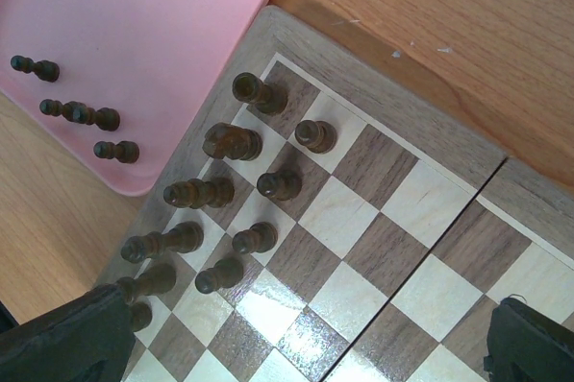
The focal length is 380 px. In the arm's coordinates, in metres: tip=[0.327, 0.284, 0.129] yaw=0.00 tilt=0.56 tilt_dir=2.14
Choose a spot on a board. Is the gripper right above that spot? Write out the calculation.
Board: pixel (363, 311)
Going straight down, the gripper lands at: (373, 253)
Offset right in the image ≈ -0.005 m
Offset up in the image ≈ -0.028 m
Image right, in the arm's axes = (cos(yaw), sin(yaw)) = (cos(0.00), sin(0.00)) = (1.000, 0.000)
Image up, in the arm's axes = (-sin(yaw), cos(yaw)) = (0.000, 1.000)
Move = offset right · image right + offset up · image up = -0.005 · (1.000, 0.000) + (-0.028) · (0.000, 1.000) = (-0.005, -0.028) m
Target = tip + move = (0.327, 0.284) + (-0.005, -0.028) = (0.322, 0.256) m
Length of the move = √((-0.005)² + (-0.028)²) = 0.028 m
Lined up (within 0.02 m)? 0.028 ≥ 0.02, so no
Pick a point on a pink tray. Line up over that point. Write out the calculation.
Pink tray: pixel (141, 28)
Going straight down, the gripper lands at: (373, 253)
Offset right in the image ≈ -0.159 m
Offset up in the image ≈ 0.139 m
Image right, in the arm's axes = (cos(yaw), sin(yaw)) = (cos(0.00), sin(0.00)) = (1.000, 0.000)
Image up, in the arm's axes = (-sin(yaw), cos(yaw)) = (0.000, 1.000)
Move = offset right · image right + offset up · image up = -0.159 · (1.000, 0.000) + 0.139 · (0.000, 1.000) = (-0.159, 0.139) m
Target = tip + move = (0.327, 0.284) + (-0.159, 0.139) = (0.168, 0.423) m
Length of the move = √((-0.159)² + 0.139²) = 0.211 m
Lined up to begin with (within 0.02 m)? 0.211 ≥ 0.02, so no
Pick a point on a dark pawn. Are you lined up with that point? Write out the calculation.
Dark pawn: pixel (225, 274)
Going straight down, the gripper lands at: (373, 253)
Offset right in the image ≈ -0.073 m
Offset up in the image ≈ -0.013 m
Image right, in the arm's axes = (cos(yaw), sin(yaw)) = (cos(0.00), sin(0.00)) = (1.000, 0.000)
Image up, in the arm's axes = (-sin(yaw), cos(yaw)) = (0.000, 1.000)
Move = offset right · image right + offset up · image up = -0.073 · (1.000, 0.000) + (-0.013) · (0.000, 1.000) = (-0.073, -0.013) m
Target = tip + move = (0.327, 0.284) + (-0.073, -0.013) = (0.254, 0.271) m
Length of the move = √((-0.073)² + (-0.013)²) = 0.074 m
Lined up (within 0.02 m)? 0.074 ≥ 0.02, so no
